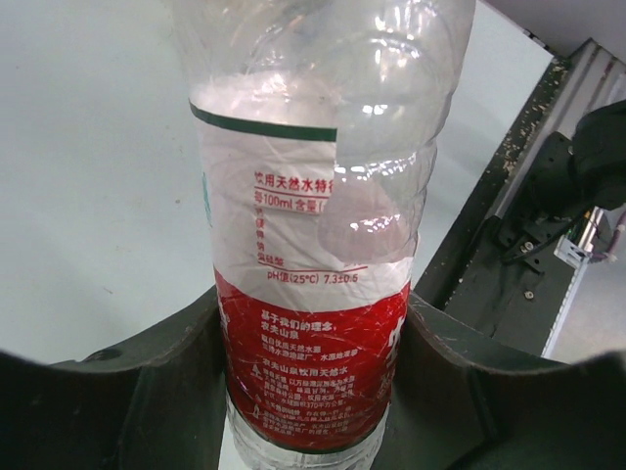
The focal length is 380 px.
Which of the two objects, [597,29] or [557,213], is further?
[597,29]

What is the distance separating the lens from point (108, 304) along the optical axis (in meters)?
0.342

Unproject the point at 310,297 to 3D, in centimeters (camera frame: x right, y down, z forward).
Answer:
(-0.1, 1.2, 8.0)

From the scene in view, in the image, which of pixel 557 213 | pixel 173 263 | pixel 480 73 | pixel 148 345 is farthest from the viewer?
pixel 480 73

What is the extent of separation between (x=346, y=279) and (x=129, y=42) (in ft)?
1.530

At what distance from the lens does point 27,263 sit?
1.110ft

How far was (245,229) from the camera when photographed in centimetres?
7.7

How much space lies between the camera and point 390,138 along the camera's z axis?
69 millimetres

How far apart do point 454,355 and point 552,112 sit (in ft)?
1.927

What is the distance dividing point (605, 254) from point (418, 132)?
522mm

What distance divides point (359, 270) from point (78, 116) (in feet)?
1.376

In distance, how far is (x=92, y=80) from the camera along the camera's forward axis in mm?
402

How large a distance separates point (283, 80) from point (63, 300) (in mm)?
357

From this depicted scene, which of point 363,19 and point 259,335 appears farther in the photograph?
point 259,335

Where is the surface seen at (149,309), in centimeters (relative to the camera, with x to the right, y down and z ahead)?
(-15.3, 6.6, 34.8)

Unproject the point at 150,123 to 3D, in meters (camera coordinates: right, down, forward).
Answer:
(-0.176, -0.120, 0.401)

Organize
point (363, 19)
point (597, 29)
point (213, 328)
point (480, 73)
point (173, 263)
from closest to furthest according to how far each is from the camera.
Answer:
point (363, 19)
point (213, 328)
point (173, 263)
point (480, 73)
point (597, 29)

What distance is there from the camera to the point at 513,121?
0.512m

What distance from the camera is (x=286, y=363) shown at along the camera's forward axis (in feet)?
0.290

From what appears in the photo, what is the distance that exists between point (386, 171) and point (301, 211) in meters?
0.018

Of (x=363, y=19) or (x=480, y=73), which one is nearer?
(x=363, y=19)

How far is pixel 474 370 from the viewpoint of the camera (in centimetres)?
6.2

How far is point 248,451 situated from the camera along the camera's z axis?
11.2 cm
